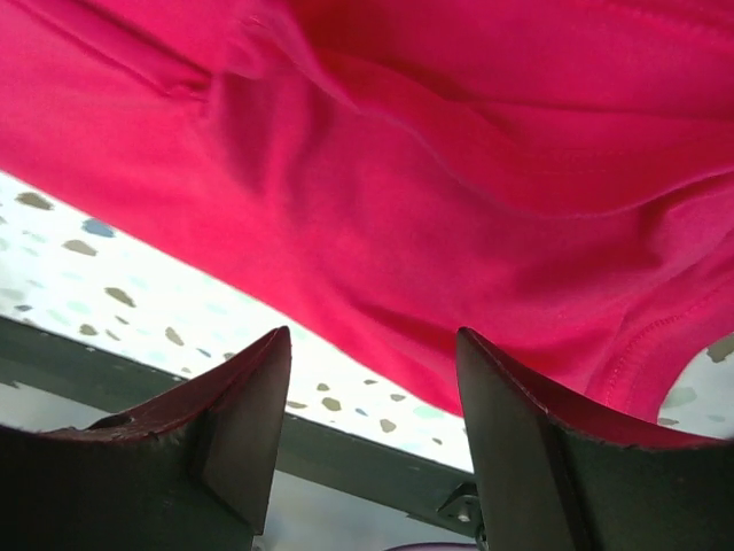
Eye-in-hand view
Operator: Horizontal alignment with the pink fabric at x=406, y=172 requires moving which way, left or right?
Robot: Easy: right.
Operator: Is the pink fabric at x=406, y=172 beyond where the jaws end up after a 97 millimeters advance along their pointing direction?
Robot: nope
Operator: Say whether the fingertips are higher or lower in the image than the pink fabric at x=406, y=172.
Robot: In the image, the fingertips appear lower than the pink fabric at x=406, y=172.
